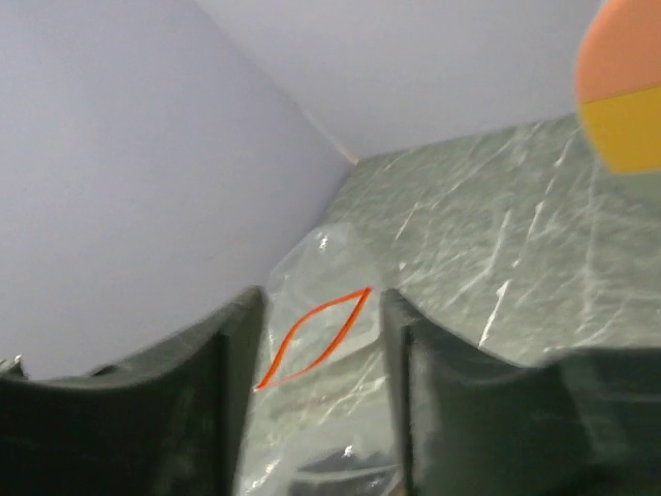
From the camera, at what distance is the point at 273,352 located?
0.66 metres

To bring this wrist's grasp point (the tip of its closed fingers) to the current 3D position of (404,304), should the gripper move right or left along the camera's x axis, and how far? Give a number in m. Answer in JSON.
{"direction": "right", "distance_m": 0.023}

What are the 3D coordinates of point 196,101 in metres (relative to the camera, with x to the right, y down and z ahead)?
(-0.275, -0.279, 0.786)

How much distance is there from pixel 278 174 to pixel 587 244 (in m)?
0.62

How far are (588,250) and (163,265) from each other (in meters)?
0.68

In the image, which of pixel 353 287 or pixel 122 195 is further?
pixel 122 195

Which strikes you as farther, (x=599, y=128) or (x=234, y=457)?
(x=599, y=128)

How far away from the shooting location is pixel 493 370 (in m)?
0.07

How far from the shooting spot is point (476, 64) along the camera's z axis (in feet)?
1.87

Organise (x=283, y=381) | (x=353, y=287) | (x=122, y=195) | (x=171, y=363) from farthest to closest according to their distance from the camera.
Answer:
(x=122, y=195) > (x=283, y=381) > (x=353, y=287) > (x=171, y=363)

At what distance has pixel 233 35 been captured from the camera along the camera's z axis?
31.86 inches

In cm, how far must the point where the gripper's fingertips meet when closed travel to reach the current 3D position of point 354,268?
43.6

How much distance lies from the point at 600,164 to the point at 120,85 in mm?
758

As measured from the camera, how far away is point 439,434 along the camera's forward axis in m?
0.07

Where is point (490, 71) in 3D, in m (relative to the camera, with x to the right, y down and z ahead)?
(0.214, -0.245, 0.570)

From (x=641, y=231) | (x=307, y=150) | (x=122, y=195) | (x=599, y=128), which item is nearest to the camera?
(x=599, y=128)

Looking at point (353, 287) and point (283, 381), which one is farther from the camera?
point (283, 381)

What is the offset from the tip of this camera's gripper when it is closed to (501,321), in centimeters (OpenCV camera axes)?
(18.0, 6.6, 29.0)

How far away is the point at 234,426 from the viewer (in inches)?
4.06

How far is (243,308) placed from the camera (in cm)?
11.6

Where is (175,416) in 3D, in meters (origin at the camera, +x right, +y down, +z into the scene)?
(-0.026, 0.028, 0.065)

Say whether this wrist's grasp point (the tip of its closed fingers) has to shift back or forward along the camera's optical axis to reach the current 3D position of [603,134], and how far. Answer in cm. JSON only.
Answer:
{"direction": "forward", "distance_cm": 16.4}

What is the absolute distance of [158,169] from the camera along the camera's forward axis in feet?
2.47

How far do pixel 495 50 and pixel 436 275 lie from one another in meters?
0.31

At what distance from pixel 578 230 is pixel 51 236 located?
30.27 inches

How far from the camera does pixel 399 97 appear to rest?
2.340 feet

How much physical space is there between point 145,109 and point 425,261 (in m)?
0.57
